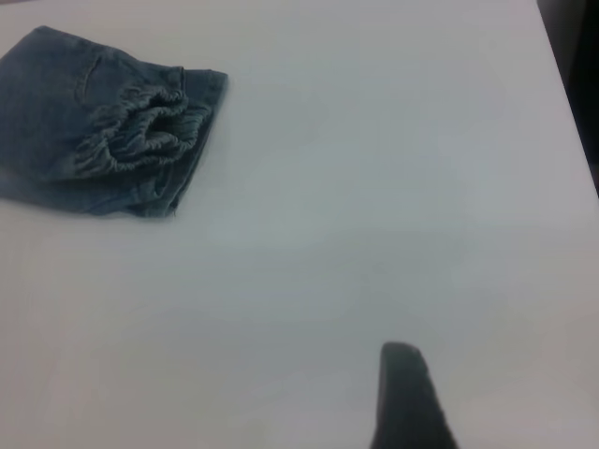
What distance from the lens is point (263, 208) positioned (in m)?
0.500

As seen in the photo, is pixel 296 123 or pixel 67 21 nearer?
pixel 296 123

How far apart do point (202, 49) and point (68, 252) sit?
0.883ft

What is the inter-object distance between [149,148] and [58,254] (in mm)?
125

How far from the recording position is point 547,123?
0.500 m

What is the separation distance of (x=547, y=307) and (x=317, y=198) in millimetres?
200

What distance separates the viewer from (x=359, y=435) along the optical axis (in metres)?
0.387

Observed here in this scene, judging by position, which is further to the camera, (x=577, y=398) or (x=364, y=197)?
(x=364, y=197)

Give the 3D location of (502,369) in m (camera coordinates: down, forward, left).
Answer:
(0.097, 0.395, -0.143)

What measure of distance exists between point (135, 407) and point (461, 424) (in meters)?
0.374

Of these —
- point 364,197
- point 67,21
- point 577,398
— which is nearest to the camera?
point 577,398

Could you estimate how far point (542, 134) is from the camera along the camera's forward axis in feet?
1.625

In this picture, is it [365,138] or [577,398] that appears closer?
[577,398]

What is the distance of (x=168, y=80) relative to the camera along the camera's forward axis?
0.596 m

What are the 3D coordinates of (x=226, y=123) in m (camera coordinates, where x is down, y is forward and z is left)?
(-0.105, 0.561, 0.067)

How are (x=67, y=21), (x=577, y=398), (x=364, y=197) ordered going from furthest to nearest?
(x=67, y=21)
(x=364, y=197)
(x=577, y=398)

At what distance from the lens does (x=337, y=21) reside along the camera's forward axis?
61.7 cm

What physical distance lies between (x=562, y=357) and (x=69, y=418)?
354 mm

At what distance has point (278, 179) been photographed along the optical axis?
514 mm

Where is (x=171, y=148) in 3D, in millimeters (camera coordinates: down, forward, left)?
(-77, 541, 116)

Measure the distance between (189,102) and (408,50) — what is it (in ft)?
0.741

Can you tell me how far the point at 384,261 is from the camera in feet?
1.486

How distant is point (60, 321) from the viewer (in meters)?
0.467
